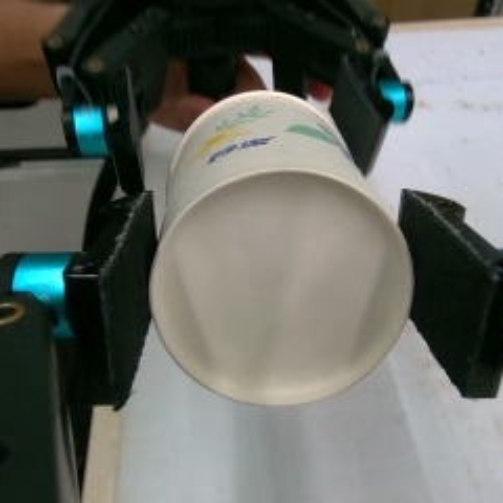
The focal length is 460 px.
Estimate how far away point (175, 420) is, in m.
0.202
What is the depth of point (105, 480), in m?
0.184
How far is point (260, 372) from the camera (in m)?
0.096
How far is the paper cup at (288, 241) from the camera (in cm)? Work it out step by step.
Actual size ≈ 4.8 cm
Opposite edges: (156, 323), (370, 191)
Size in pixels = √((370 - 156)² + (323 - 191)²) = 251 px
Distance from the camera = focal length · actual size / size in pixels = 460 · 4.8 / 251 = 8.8 cm
